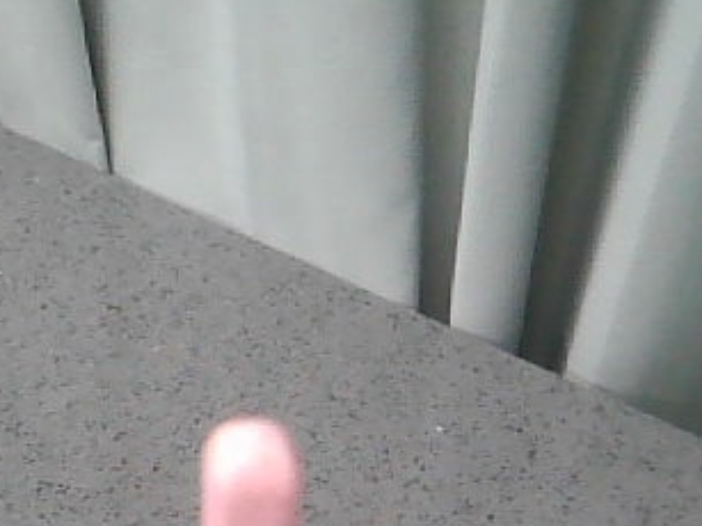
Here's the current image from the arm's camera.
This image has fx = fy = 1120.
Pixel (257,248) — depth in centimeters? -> 58 cm
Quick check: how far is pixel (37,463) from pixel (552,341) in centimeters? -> 25 cm
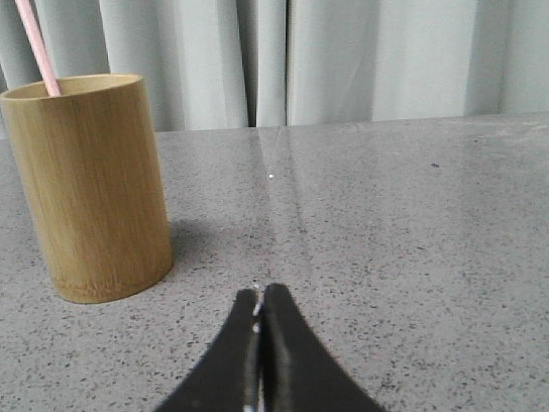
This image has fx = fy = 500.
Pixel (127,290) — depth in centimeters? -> 31 cm
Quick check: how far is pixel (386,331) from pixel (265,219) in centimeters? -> 16 cm
